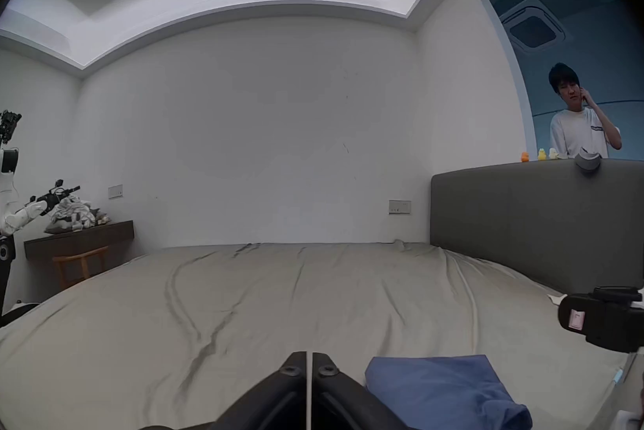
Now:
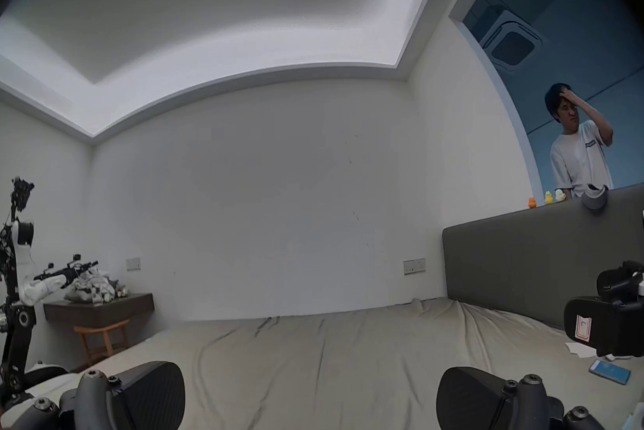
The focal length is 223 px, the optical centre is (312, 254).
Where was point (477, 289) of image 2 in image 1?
[460, 236]
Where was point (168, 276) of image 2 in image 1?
[150, 202]
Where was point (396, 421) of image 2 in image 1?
[376, 331]
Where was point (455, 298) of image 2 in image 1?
[437, 245]
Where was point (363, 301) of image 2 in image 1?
[345, 235]
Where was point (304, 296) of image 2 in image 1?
[286, 224]
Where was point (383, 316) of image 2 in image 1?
[364, 249]
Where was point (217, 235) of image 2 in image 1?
[202, 159]
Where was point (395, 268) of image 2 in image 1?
[380, 206]
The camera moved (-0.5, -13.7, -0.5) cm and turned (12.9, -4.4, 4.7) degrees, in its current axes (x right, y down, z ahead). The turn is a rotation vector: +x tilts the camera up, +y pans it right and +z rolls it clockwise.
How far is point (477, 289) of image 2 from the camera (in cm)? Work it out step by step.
Same point in image 1: (460, 236)
Lens distortion: too large to triangulate
Depth ≈ 107.7 cm
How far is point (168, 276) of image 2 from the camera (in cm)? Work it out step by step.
Same point in image 1: (150, 202)
Lens distortion: too large to triangulate
Depth ≈ 146.0 cm
